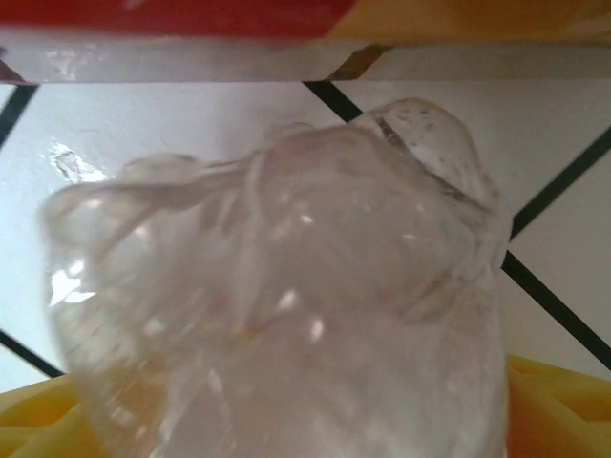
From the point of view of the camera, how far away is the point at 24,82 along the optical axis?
0.079 m

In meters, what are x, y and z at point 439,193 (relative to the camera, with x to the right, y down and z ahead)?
(0.027, -0.008, 0.076)

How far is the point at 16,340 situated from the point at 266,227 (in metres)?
0.078

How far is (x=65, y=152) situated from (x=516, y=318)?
0.364 feet

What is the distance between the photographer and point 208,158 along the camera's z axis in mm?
82

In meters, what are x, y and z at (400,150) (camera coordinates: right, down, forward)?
(0.019, -0.016, 0.075)

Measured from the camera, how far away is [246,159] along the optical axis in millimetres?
80

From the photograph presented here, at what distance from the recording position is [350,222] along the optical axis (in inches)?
2.86

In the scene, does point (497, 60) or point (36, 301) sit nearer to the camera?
point (497, 60)

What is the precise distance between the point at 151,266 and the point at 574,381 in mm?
87

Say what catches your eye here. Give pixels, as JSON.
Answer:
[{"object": "crumpled clear bottle", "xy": [286, 305]}]

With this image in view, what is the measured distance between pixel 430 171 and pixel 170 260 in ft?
0.182

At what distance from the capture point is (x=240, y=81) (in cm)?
7.8

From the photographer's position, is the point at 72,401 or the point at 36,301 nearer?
the point at 72,401

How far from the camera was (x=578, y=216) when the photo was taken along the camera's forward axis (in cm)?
8.2

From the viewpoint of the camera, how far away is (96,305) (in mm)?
83

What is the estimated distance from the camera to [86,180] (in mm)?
84
